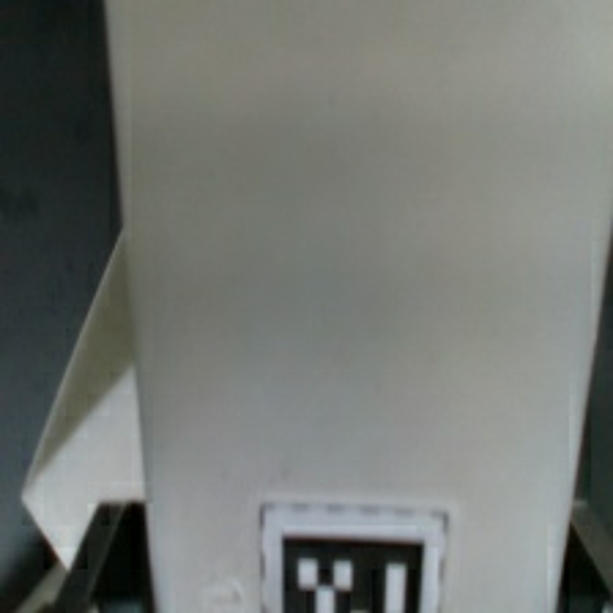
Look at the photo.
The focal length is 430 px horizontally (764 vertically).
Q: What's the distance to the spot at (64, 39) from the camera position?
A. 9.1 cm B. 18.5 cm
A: B
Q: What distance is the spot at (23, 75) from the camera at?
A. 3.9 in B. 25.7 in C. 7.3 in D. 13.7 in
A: C
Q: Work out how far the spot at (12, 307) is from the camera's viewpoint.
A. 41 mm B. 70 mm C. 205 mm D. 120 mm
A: C
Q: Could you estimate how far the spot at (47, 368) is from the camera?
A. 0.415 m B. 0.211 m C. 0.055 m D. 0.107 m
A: B
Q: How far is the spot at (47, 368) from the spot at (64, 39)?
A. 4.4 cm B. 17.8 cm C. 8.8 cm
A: C
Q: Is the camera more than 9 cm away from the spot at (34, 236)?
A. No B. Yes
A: B
